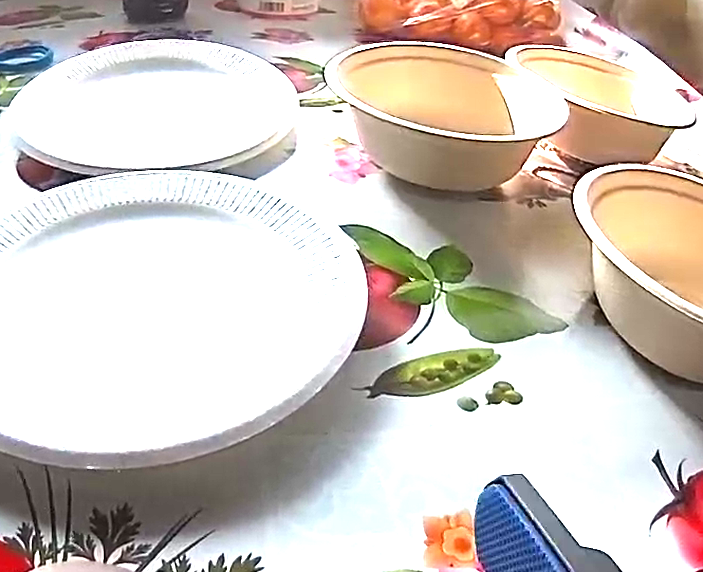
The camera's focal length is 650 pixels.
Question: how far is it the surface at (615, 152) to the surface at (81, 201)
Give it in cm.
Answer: 30.2 cm

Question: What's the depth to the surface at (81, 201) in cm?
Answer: 28.6 cm

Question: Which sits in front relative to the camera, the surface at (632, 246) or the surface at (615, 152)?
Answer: The surface at (632, 246)

